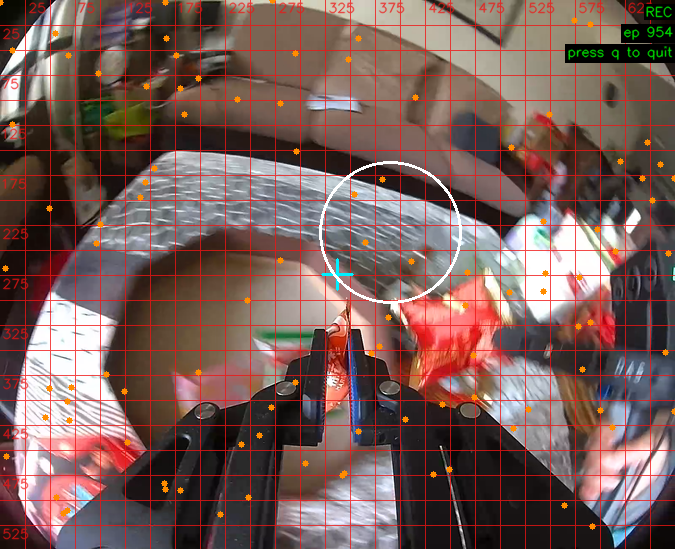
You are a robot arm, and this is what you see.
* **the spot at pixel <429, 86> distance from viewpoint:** 1.190 metres
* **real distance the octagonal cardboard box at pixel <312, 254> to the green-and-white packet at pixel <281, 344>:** 0.109 metres
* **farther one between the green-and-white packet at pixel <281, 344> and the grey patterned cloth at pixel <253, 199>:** the grey patterned cloth
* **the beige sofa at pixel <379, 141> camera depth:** 0.945 metres
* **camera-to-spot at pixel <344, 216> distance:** 0.461 metres
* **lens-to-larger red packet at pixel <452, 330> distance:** 0.159 metres
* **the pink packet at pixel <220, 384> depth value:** 0.195 metres
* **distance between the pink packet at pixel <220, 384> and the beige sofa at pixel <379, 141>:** 1.016 metres
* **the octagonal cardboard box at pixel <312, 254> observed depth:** 0.298 metres
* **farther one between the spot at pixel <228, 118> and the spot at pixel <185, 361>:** the spot at pixel <228, 118>
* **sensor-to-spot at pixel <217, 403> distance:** 0.181 metres
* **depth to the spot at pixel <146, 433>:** 0.141 metres
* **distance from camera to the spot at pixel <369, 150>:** 0.952 metres
